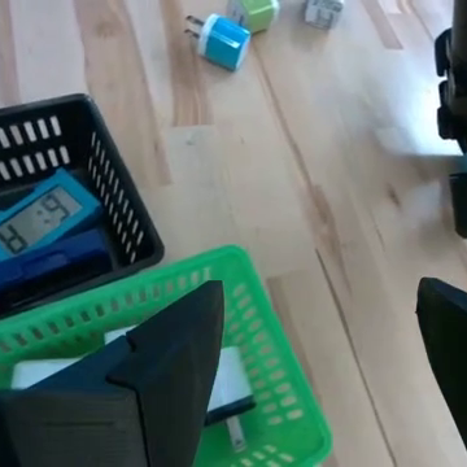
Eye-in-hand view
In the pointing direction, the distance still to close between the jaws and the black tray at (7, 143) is 14 cm.
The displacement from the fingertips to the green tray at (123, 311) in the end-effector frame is 10 cm left, 6 cm down and 9 cm forward.
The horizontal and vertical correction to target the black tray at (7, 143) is 17 cm left and 2 cm up.
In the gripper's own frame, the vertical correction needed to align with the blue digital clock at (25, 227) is 3 cm down.
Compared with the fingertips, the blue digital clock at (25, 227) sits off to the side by 16 cm left.
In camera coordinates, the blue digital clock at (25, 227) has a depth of 24 cm.
